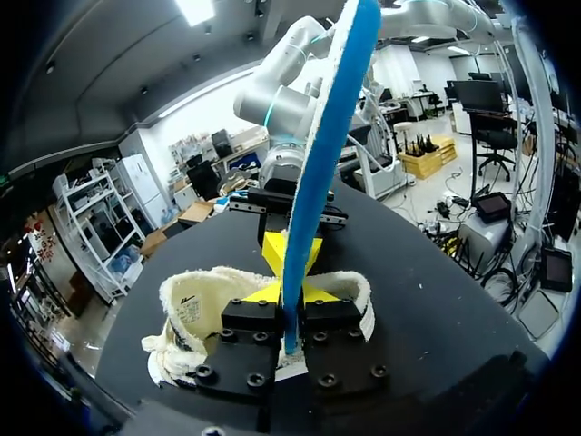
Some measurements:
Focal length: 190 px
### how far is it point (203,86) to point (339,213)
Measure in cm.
470

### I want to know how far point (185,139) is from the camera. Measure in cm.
397

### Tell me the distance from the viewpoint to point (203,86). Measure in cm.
332

